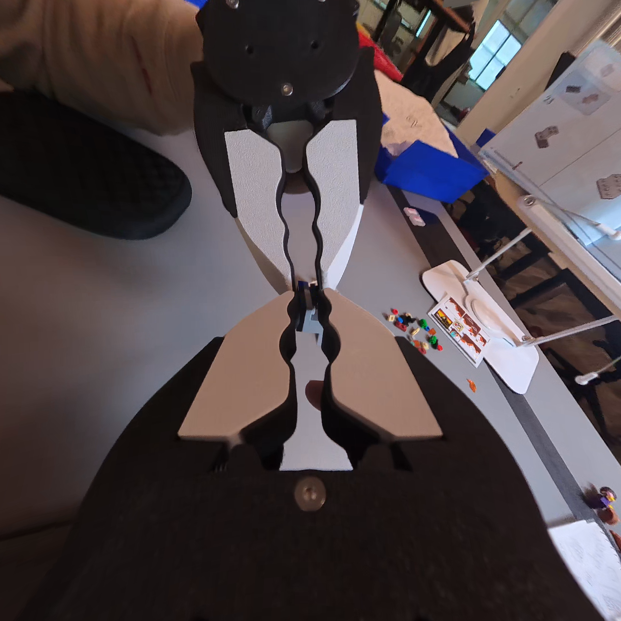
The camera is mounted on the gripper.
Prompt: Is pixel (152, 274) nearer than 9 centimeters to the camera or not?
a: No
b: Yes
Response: a: No

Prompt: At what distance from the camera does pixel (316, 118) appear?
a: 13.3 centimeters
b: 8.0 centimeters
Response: a: 13.3 centimeters

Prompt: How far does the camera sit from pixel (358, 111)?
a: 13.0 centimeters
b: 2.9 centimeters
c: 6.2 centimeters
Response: a: 13.0 centimeters

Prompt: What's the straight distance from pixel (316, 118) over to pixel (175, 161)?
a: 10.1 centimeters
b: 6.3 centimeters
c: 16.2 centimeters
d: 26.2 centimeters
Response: d: 26.2 centimeters

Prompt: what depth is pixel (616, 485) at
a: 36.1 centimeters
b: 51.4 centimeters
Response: a: 36.1 centimeters

